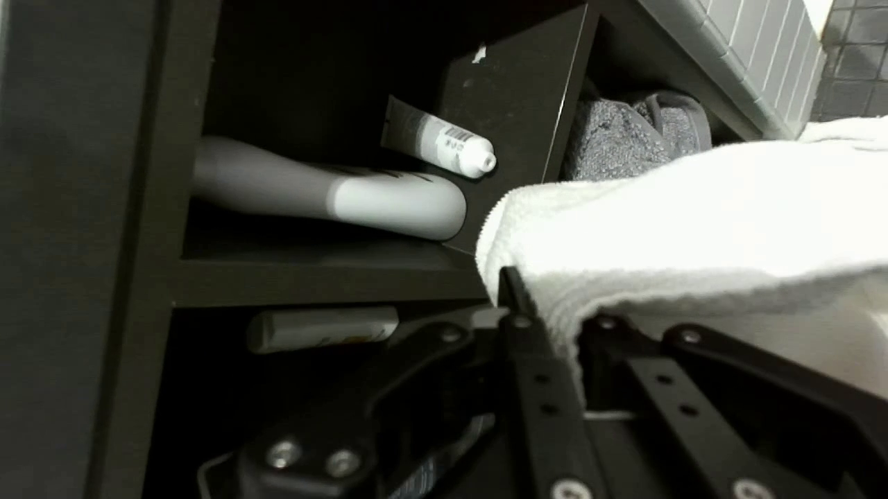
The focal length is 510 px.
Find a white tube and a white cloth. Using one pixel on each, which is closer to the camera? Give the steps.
White tube: pixel (420, 136), depth ≈ 40.9 cm
White cloth: pixel (726, 241), depth ≈ 13.9 cm
Compare the depths: 13.9 < 40.9
Answer: white cloth
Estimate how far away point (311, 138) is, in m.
0.418
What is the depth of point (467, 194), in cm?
39.8
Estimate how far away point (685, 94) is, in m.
0.514
